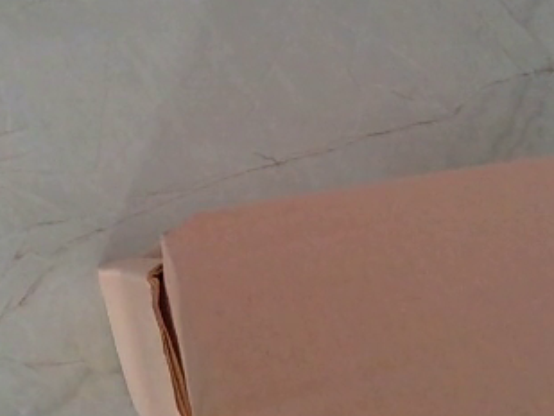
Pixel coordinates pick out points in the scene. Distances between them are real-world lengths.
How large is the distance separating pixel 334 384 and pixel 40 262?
11.7 centimetres

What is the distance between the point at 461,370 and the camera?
0.309ft

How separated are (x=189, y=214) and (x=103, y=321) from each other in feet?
0.124

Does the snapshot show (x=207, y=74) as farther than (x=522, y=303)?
Yes

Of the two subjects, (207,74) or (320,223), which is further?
(207,74)

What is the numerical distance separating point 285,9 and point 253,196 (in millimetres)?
55

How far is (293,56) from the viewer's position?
0.206 metres

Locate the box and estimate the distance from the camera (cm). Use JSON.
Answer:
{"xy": [465, 318], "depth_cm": 9.8}

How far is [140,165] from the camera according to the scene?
191 mm

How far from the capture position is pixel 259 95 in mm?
203

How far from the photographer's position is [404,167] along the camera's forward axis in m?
0.216

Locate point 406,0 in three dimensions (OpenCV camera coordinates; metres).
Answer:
(0.038, -0.062, 0.218)

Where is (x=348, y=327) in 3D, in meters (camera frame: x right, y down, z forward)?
(0.009, 0.016, 0.094)

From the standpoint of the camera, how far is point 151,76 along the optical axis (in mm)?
193

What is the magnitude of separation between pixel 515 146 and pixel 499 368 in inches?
5.72

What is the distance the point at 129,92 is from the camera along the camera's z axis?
191 mm

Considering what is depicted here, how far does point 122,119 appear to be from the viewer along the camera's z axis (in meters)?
0.190

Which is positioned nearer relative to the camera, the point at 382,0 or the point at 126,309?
the point at 126,309
